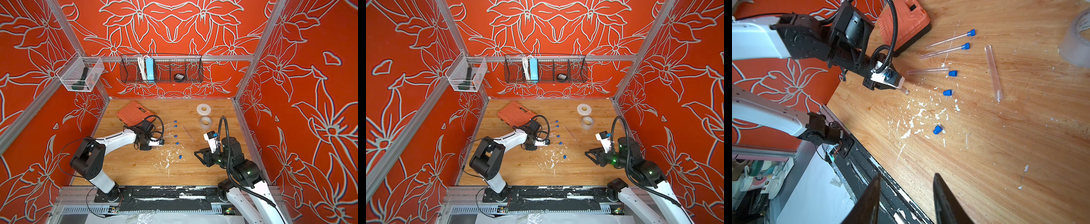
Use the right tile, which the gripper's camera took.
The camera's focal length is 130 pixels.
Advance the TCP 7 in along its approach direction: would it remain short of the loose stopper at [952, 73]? yep
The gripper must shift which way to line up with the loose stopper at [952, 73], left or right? right
